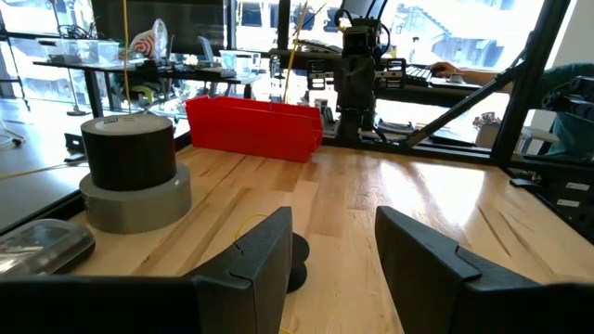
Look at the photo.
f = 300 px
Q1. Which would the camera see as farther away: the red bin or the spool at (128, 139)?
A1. The red bin.

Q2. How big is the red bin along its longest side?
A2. Roughly 0.298 metres.

